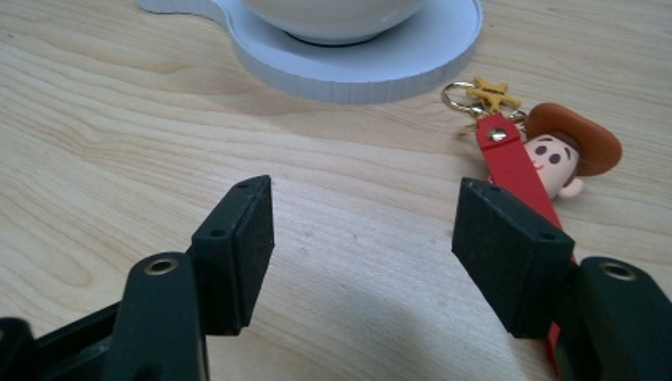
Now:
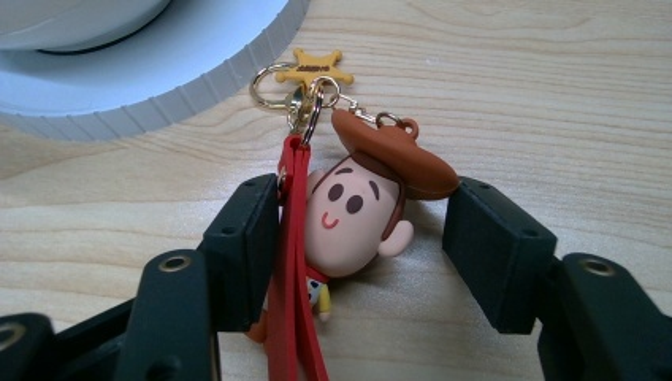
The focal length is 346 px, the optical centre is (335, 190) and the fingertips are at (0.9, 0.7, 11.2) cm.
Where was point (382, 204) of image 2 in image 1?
[570, 163]
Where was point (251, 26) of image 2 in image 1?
[442, 53]
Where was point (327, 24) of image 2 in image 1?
[490, 60]
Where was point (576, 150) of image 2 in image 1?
out of view
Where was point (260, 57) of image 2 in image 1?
[451, 72]
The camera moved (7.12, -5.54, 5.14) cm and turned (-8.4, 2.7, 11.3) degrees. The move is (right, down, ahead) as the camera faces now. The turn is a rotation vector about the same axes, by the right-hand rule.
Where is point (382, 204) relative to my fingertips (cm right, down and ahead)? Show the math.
In image 1: (570, 163)
Lens distortion: small
With the camera's turn undone = (570, 163) rotated by (8.4, -2.7, -11.3) degrees = (539, 68)
Parallax in x = 539 − 382 = 157 px
Pixels from centre = 539 − 335 = 204 px
Depth = (focal length × move right − pixels from centre × move ahead) / parallax = (346 × 7.12 − 204 × 5.14) / 157 = (2463.52 − 1048.56) / 157 = 1414.96 / 157 = 9.0 cm
Right of the camera = (x − centre x) × depth / focal length = (382 − 335) × 9.0 / 346 = 1.2 cm
Down from the camera = (y − centre y) × depth / focal length = (204 − 190) × 9.0 / 346 = 0.4 cm
Offset = (right, down, depth) − fingertips = (1.2, 0.4, 9.0) − (0.9, 0.7, 11.2) = (0.3, -0.3, -2.2) cm
Would closing now pinch that exact spot? yes
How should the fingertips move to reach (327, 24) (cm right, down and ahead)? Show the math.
In image 1: (490, 60)
Lens distortion: small
With the camera's turn undone = (490, 60) rotated by (8.4, -2.7, -11.3) degrees = (447, -27)
Parallax in x = 447 − 327 = 120 px
Pixels from centre = 447 − 335 = 112 px
Depth = (focal length × move right − pixels from centre × move ahead) / parallax = (346 × 7.12 − 112 × 5.14) / 120 = (2463.52 − 575.68) / 120 = 1887.84 / 120 = 15.7 cm
Right of the camera = (x − centre x) × depth / focal length = (327 − 335) × 15.7 / 346 = -0.4 cm
Down from the camera = (y − centre y) × depth / focal length = (24 − 190) × 15.7 / 346 = -7.5 cm
Offset = (right, down, depth) − fingertips = (-0.4, -7.5, 15.7) − (0.9, 0.7, 11.2) = (-1.3, -8.2, 4.5) cm
Would closing now pinch that exact spot? no
